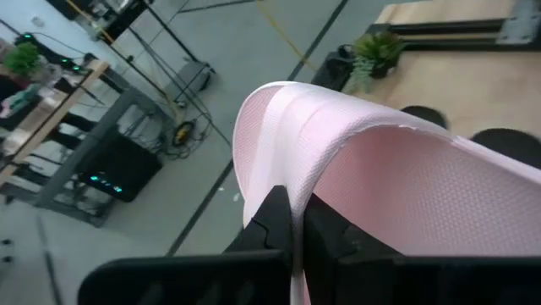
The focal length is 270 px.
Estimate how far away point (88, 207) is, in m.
2.49
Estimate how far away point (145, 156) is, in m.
2.37
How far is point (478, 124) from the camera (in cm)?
48.4
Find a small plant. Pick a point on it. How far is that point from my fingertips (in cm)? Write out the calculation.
Where the fingertips would meet: at (298, 202), depth ~ 11.0 cm
Small plant: at (378, 47), depth ~ 59.3 cm
Ahead = object depth - fingertip depth = 59.3 - 11.0 = 48.3 cm
Right of the fingertips ~ 22.0 cm
Down from the fingertips ~ -25.3 cm
Distance = sqrt(ahead**2 + right**2 + down**2) = sqrt(48.3**2 + 22.0**2 + (-25.3)**2) = 58.8 cm
